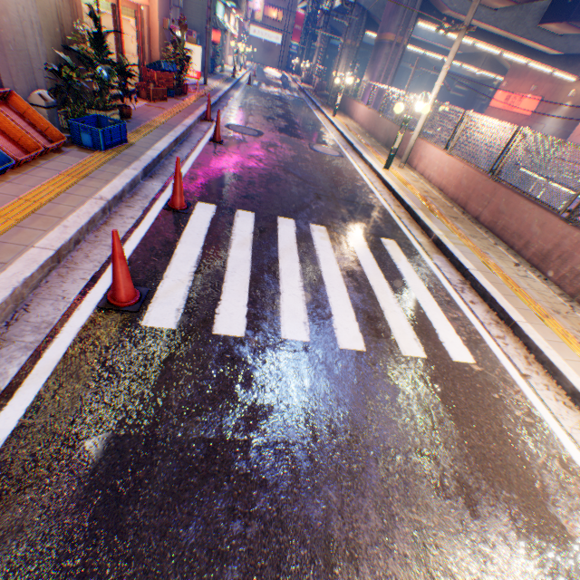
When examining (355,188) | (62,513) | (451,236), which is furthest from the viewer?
(355,188)

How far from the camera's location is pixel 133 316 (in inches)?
120

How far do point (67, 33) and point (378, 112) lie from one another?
13.9 m

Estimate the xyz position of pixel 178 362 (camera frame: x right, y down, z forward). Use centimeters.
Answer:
(-105, 69, 276)

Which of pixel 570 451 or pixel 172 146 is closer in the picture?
pixel 570 451

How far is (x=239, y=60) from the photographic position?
133 feet

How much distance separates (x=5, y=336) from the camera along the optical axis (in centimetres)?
253

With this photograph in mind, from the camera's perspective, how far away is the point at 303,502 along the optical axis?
2.12m

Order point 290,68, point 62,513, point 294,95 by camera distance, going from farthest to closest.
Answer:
point 290,68, point 294,95, point 62,513

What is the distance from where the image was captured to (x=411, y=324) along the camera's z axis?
408 centimetres

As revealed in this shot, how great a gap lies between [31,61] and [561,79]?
37463 mm

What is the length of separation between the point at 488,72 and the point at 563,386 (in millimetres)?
44980

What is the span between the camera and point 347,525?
2.08m

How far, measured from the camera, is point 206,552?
1797 millimetres

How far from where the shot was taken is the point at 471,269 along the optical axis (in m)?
5.50

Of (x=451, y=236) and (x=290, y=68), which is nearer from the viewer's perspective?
(x=451, y=236)

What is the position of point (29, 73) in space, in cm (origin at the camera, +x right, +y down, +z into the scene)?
(-473, -392, 526)

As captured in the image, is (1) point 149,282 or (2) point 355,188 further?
(2) point 355,188

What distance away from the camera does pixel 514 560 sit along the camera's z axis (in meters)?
2.16

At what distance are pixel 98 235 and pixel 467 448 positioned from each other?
4993mm

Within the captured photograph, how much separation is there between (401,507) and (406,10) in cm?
2700

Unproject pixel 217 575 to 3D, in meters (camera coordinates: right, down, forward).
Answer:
(-0.43, 1.70, 1.73)

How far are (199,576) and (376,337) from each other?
2794 mm
